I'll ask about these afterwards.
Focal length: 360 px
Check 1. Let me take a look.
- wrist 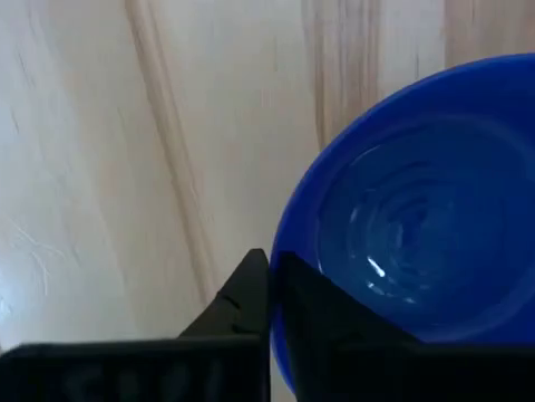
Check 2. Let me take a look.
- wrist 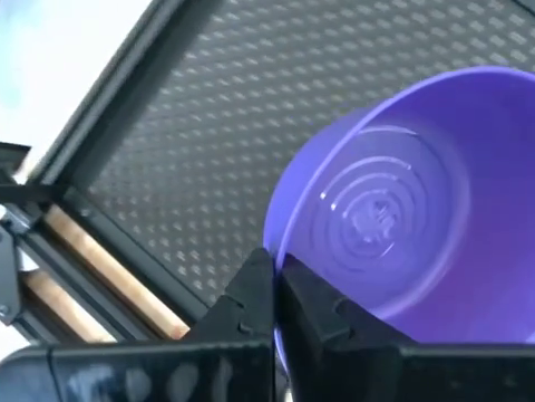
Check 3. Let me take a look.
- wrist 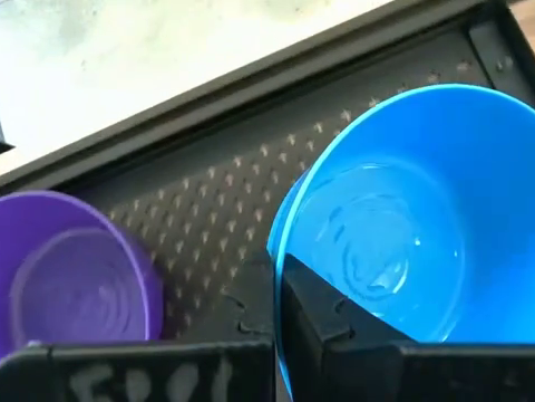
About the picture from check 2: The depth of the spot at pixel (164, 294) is 27.3 centimetres.
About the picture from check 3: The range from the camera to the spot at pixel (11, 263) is 19.3 centimetres.
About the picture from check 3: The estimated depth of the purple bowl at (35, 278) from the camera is 20.3 centimetres.
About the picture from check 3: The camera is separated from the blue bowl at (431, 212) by 14.4 centimetres.
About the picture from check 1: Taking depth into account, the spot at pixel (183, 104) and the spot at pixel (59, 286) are 9.5 centimetres apart.
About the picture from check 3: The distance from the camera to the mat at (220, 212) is 19.8 centimetres.
